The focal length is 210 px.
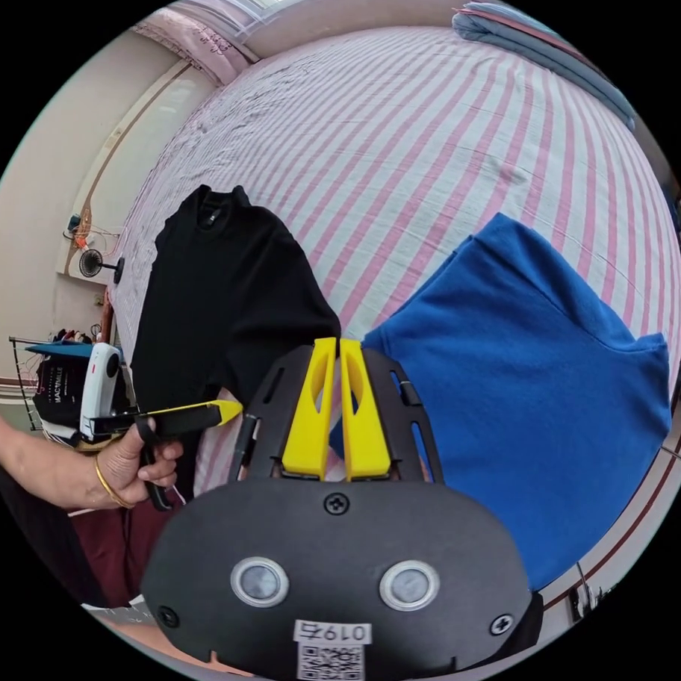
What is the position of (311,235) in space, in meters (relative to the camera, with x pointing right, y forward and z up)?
(-0.039, 0.254, 0.138)

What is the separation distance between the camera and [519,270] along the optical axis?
123mm

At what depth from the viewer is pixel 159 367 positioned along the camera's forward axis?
1.265ft

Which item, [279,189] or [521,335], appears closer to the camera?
[521,335]

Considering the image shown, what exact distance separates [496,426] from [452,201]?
0.741 ft

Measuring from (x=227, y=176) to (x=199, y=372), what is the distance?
1.502 ft

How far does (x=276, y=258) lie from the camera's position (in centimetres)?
25.9

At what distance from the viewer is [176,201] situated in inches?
20.81

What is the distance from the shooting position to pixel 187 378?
0.337 meters

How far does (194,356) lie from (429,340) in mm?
387

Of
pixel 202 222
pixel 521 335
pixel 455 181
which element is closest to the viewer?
pixel 521 335

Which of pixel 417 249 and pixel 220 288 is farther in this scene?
pixel 220 288

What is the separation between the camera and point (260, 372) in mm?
257

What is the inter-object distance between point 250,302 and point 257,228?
0.388 ft

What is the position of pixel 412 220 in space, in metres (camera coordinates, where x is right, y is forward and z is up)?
(0.078, 0.198, 0.130)

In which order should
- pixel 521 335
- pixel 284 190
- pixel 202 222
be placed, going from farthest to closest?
pixel 202 222
pixel 284 190
pixel 521 335

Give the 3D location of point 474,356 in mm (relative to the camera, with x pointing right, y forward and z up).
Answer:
(109, 149, -13)

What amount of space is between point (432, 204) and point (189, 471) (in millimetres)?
656

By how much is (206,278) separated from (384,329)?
1.142 feet

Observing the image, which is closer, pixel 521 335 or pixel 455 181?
pixel 521 335

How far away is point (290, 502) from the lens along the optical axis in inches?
1.70

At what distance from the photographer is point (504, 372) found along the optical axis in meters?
0.134

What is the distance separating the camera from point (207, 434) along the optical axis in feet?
1.060
